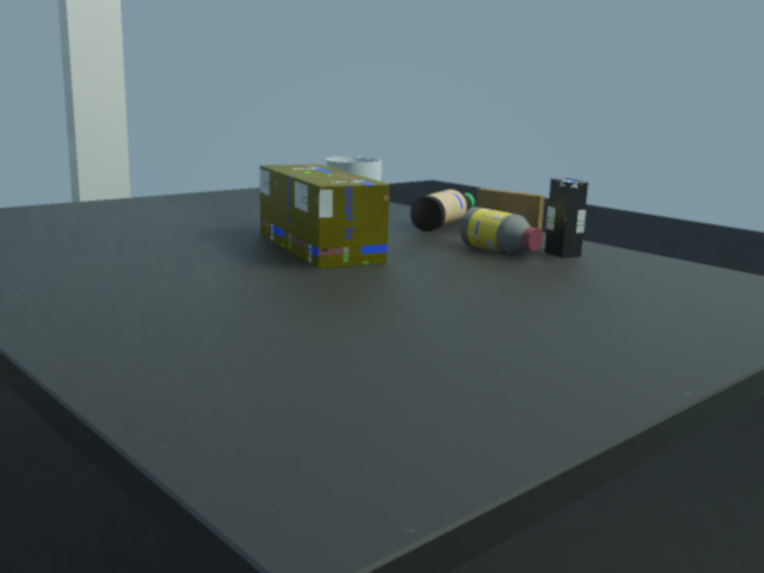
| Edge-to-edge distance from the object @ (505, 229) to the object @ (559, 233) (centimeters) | 2.7 cm |
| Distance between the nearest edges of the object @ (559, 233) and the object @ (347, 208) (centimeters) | 24.2 cm |
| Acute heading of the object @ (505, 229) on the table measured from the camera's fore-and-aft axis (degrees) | 41 degrees |
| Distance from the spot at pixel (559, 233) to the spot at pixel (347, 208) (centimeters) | 30.3 cm |
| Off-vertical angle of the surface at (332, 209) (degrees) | 0 degrees |
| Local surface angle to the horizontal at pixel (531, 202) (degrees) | 89 degrees |
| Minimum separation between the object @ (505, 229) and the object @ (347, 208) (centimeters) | 14.3 cm |
